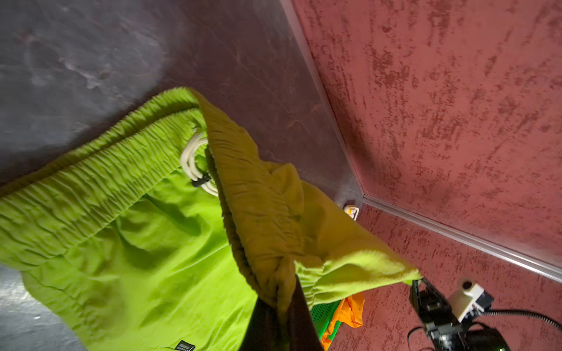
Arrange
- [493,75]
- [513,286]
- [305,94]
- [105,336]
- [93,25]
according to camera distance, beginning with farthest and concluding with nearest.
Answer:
[513,286], [305,94], [493,75], [105,336], [93,25]

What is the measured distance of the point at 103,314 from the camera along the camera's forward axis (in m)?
0.185

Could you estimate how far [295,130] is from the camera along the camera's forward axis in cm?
35.5

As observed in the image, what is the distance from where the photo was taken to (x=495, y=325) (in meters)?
0.663

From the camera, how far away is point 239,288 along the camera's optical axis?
340 mm

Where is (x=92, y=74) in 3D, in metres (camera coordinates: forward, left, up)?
(0.145, 0.137, 0.068)

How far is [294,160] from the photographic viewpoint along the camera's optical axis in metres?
0.381

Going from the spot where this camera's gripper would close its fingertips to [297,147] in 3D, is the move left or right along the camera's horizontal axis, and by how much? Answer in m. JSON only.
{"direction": "right", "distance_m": 0.037}

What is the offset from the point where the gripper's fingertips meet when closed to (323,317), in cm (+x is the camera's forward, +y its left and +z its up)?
(52.2, -13.8, -36.7)

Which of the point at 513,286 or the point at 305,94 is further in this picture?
the point at 513,286

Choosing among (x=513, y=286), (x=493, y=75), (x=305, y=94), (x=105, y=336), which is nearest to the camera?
(x=105, y=336)

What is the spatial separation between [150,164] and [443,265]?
3.383ft

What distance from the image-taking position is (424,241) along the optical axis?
32.60 inches

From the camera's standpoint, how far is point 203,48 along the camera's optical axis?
197 mm

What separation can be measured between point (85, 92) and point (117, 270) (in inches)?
5.68

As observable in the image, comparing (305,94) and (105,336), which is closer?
(105,336)

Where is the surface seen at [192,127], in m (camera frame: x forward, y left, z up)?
(0.186, 0.081, 0.042)

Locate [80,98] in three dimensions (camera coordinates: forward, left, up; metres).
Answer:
(0.143, 0.144, 0.052)

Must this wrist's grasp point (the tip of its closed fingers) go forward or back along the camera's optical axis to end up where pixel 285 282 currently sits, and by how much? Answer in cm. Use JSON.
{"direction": "back", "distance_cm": 1.7}

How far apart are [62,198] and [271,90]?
0.784 ft

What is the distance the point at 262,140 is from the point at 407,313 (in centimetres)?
90.7

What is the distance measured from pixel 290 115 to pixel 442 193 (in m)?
0.510

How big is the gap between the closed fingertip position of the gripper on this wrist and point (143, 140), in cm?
15.5

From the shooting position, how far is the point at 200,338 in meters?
0.305

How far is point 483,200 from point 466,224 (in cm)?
25.2

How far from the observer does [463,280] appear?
1.447ft

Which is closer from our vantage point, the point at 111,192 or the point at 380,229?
the point at 111,192
